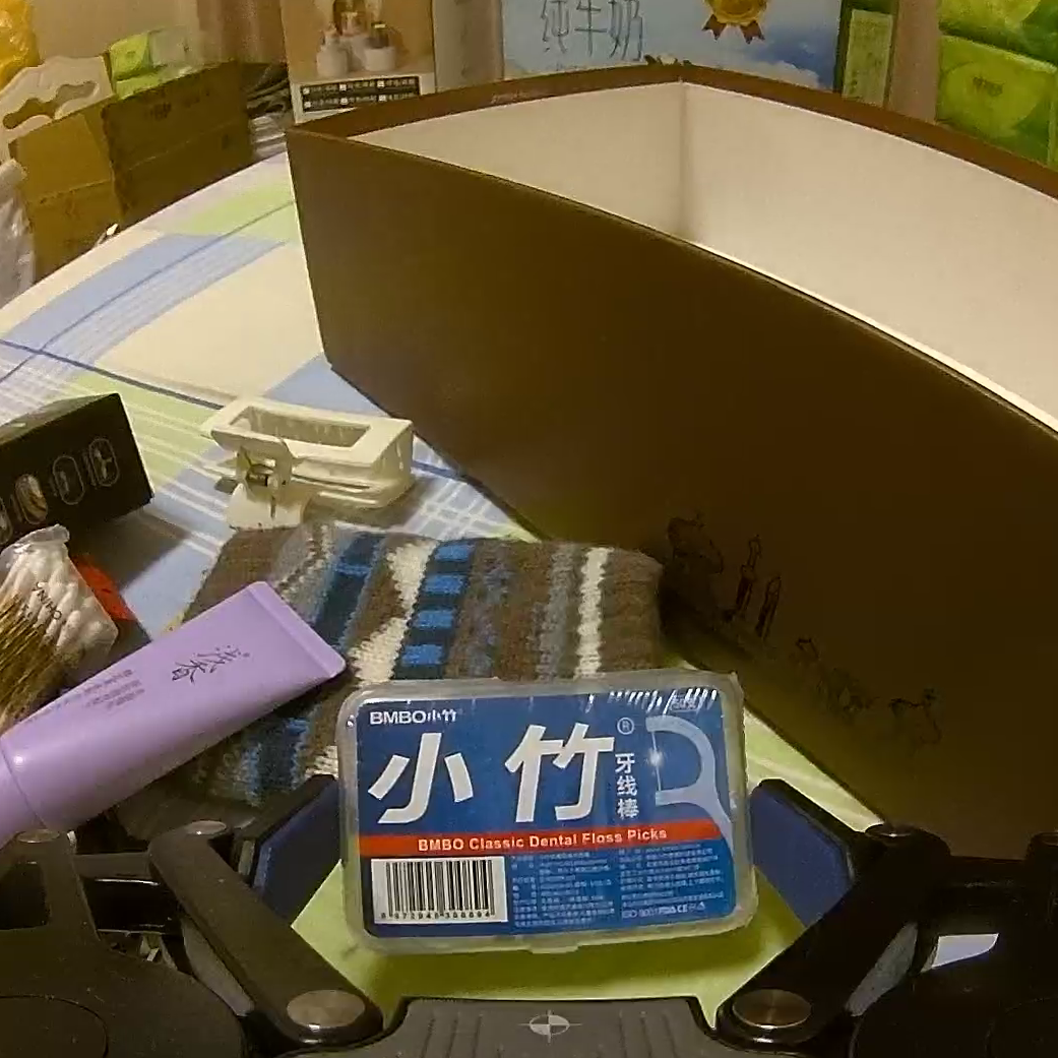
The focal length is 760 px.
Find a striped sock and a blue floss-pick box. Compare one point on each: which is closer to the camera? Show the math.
Striped sock: pixel (447, 597), depth ≈ 20.8 cm
Blue floss-pick box: pixel (550, 800), depth ≈ 14.6 cm
Compare the depths: 14.6 < 20.8
Answer: blue floss-pick box
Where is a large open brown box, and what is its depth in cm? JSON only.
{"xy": [753, 412], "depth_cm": 15.0}
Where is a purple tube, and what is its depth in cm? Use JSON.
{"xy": [142, 706], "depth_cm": 16.3}
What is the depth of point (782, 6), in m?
0.342
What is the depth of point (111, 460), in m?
0.231
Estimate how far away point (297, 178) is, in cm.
26.1
